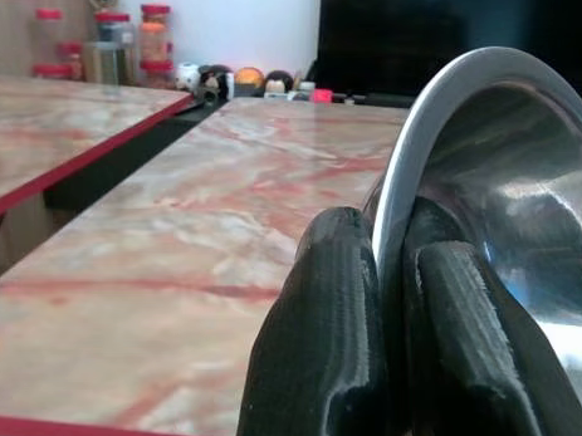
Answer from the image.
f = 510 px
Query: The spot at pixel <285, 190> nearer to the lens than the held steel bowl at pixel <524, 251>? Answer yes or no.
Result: no
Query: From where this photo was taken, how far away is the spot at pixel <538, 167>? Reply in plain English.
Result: That's 157 mm.
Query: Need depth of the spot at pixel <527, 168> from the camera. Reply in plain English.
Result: That's 158 mm.
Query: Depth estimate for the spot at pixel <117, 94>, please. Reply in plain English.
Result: Maybe 1071 mm.
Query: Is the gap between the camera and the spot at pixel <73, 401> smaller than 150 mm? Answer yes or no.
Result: no
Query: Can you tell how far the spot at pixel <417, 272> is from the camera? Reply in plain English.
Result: Its depth is about 74 mm.
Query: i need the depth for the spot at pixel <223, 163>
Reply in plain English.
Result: Estimated at 705 mm.
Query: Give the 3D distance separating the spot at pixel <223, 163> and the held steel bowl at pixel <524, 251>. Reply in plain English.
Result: Approximately 569 mm.
